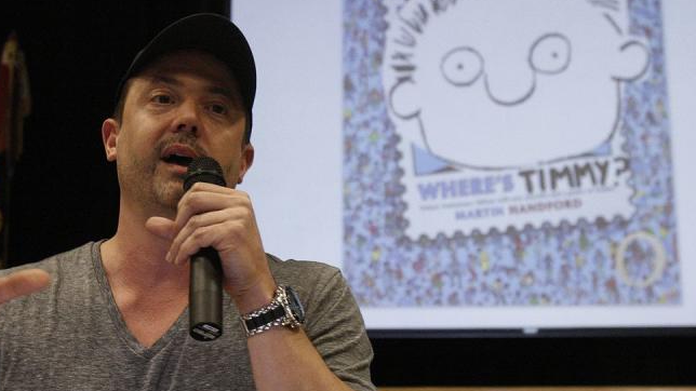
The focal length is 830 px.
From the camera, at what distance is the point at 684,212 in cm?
203

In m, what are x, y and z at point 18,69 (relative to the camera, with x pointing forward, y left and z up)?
(2.56, 1.01, 0.39)

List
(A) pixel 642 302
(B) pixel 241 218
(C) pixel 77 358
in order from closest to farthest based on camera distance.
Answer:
(B) pixel 241 218, (C) pixel 77 358, (A) pixel 642 302

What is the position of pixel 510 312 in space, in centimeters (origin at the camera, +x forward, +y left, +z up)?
(204, -40, -29)

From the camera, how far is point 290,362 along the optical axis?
104 cm

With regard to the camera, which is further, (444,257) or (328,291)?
(444,257)

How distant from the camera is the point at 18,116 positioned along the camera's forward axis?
2.53 meters

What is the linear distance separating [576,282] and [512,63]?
593mm

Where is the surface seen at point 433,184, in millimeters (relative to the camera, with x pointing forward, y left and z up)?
(2156, -221, 29)

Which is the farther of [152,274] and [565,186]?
[565,186]

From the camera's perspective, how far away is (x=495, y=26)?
223cm

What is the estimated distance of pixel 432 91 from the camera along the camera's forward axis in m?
2.21

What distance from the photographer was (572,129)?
6.97ft

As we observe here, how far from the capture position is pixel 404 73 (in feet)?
7.33

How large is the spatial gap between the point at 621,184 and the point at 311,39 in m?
0.90

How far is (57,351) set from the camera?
1202mm

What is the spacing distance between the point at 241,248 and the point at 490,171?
4.07 feet

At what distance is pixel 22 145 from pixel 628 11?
5.94 ft

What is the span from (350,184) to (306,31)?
0.46 meters

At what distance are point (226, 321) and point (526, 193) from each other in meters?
1.05

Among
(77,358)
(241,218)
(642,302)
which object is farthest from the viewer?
(642,302)

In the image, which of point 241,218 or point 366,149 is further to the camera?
point 366,149

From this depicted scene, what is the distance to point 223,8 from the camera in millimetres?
2400
